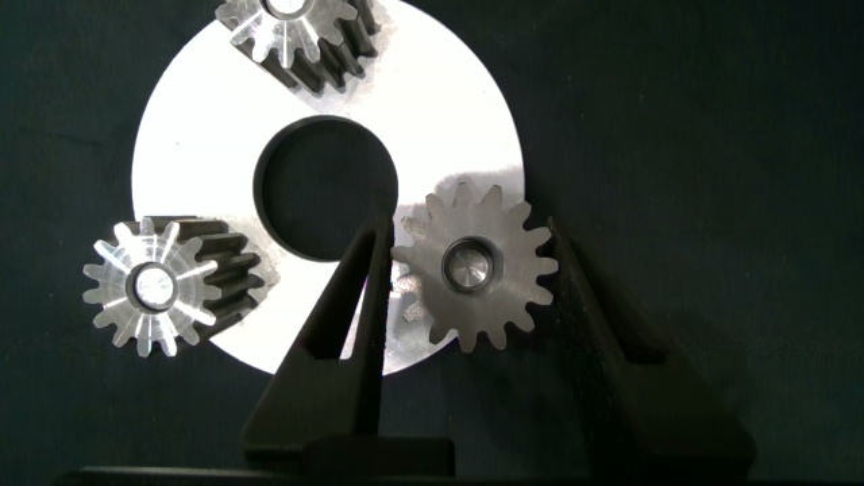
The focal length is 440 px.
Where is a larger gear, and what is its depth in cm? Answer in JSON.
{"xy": [301, 35], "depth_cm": 12.5}
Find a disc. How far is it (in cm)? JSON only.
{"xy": [424, 99], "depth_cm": 14.8}
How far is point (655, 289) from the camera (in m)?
0.161
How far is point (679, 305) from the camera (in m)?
0.161
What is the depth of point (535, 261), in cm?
11.2
